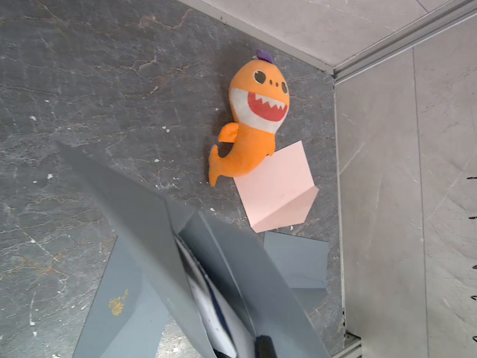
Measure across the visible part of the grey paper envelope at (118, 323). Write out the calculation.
Physical span ≈ 11.0 cm
Opposite edges: (88, 312), (160, 339)
Apparent span = sqrt((160 - 88)^2 + (339 - 312)^2) = 77 px
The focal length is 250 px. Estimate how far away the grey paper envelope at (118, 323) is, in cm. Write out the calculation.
Distance = focal length * physical span / apparent span = 250 * 11.0 / 77 = 35.7 cm
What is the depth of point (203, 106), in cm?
46.2
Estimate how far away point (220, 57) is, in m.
0.486
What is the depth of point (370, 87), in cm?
70.6
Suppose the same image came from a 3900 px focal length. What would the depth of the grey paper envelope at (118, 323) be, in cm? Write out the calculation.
Distance = focal length * physical span / apparent span = 3900 * 11.0 / 77 = 557.1 cm
